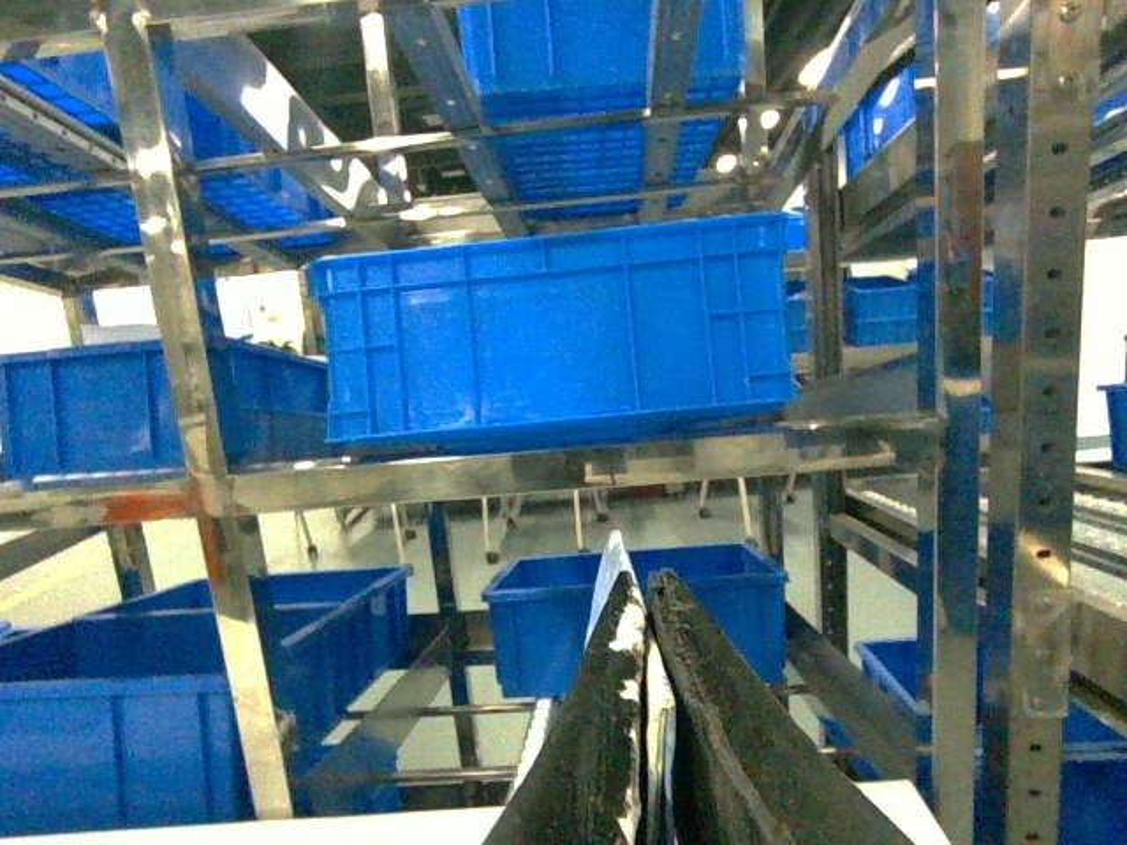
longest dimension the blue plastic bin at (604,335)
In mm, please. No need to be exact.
Around 396 millimeters
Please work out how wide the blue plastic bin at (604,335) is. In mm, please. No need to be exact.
Around 181 millimeters
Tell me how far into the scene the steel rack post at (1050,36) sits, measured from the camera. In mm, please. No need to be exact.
Around 556 millimeters
